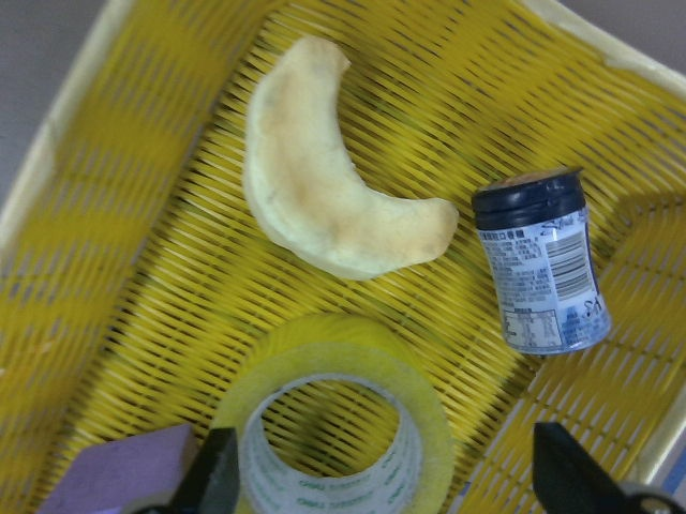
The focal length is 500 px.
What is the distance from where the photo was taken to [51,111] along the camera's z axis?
0.601 feet

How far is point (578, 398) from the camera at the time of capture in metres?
0.247

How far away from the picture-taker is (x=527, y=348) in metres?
0.225

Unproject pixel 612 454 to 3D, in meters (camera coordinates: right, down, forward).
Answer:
(0.120, 0.088, 0.222)

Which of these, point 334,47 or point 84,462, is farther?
point 84,462

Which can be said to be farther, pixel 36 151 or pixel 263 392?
pixel 263 392

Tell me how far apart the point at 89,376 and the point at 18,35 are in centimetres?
17.2

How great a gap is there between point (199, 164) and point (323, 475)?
18.1 centimetres

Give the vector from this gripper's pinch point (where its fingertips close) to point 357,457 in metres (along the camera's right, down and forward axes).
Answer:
(-0.005, 0.052, 0.114)

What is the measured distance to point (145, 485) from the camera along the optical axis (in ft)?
0.692

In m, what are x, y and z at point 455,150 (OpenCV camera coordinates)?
(0.056, -0.055, 0.251)

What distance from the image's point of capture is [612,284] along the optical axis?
0.844 feet

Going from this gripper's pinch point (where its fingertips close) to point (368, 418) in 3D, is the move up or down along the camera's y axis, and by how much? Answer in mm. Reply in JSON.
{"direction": "down", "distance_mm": 29}

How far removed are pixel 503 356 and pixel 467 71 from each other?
0.149 m

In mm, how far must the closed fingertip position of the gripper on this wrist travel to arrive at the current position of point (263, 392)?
73

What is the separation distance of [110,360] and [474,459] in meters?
0.204

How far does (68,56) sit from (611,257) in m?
0.295

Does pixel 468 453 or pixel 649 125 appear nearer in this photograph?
pixel 649 125

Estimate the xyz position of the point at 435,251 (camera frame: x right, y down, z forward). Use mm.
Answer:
(42, -4, 232)

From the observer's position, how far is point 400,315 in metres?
0.264

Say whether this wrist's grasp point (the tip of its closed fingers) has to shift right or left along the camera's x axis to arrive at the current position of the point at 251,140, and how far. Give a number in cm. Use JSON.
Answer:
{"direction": "left", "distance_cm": 5.1}

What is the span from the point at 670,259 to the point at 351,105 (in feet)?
0.557

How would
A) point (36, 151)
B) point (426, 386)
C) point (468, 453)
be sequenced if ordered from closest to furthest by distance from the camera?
point (36, 151)
point (426, 386)
point (468, 453)

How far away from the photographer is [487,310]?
0.869 ft

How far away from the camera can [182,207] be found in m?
0.249

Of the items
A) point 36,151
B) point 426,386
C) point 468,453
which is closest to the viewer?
point 36,151

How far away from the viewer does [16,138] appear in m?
0.247
